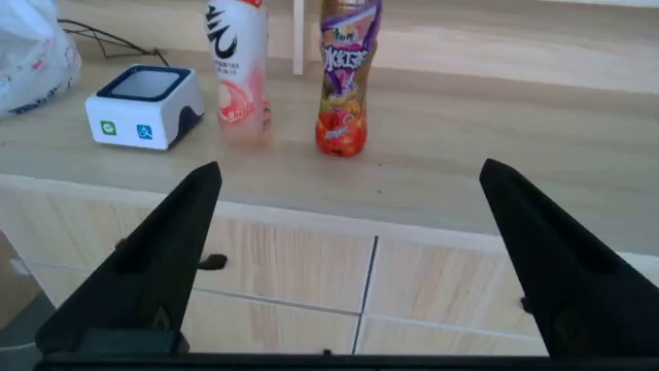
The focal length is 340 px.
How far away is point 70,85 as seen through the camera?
1.798 feet

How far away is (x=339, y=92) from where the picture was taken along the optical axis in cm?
35.8

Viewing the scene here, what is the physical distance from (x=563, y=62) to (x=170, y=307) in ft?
2.641

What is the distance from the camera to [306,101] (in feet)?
1.795

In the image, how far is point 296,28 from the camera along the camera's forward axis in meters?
0.606

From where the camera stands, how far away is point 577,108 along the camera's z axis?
582 millimetres

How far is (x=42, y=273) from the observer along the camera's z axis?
479 millimetres

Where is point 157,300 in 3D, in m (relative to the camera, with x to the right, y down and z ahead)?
(-0.038, 0.026, 0.075)

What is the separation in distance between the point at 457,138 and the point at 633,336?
0.446 m

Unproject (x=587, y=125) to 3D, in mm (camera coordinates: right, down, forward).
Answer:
(416, -98, 537)

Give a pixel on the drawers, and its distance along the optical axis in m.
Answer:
(288, 283), 0.398 m

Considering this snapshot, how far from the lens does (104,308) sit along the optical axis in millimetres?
66

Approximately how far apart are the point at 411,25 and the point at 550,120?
0.302 metres

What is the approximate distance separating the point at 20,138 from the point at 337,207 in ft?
1.383

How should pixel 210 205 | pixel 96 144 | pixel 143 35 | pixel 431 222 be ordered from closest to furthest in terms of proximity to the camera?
1. pixel 210 205
2. pixel 431 222
3. pixel 96 144
4. pixel 143 35

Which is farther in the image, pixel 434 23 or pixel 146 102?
pixel 434 23

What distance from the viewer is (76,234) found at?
39.9 centimetres

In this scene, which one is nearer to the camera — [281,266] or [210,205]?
[210,205]
